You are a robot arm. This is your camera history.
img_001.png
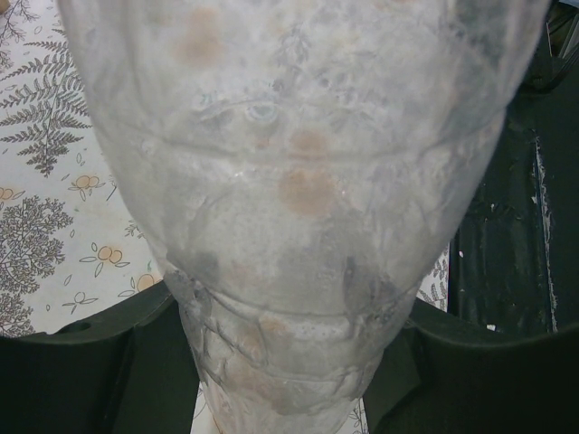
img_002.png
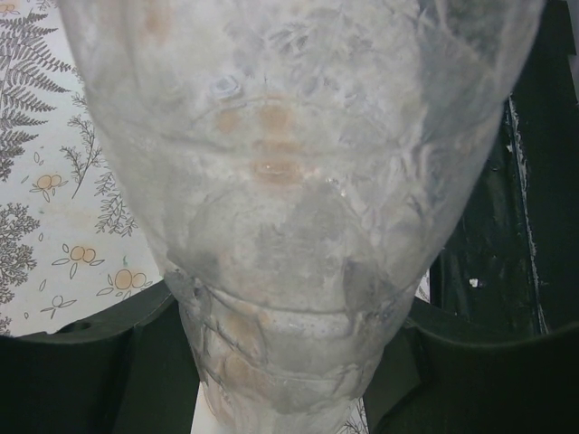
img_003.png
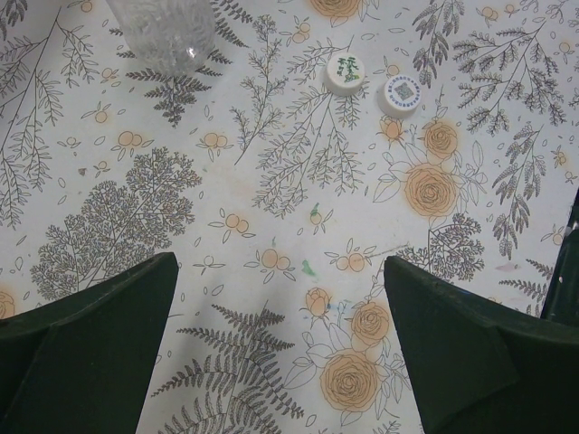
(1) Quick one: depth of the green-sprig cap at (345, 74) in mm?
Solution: 257
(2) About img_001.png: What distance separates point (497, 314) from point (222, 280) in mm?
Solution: 234
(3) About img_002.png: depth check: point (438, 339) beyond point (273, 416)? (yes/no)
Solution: No.
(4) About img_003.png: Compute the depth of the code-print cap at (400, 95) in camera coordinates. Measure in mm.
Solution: 256
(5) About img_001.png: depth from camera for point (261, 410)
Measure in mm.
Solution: 97
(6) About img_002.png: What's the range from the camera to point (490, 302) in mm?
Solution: 230
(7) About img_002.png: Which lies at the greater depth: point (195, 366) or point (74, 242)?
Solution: point (74, 242)
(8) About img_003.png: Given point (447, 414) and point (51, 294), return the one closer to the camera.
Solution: point (447, 414)
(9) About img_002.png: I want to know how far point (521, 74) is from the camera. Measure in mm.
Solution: 291
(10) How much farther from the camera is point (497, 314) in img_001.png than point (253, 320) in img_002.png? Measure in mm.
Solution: 156
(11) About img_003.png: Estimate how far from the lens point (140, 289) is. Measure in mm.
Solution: 115
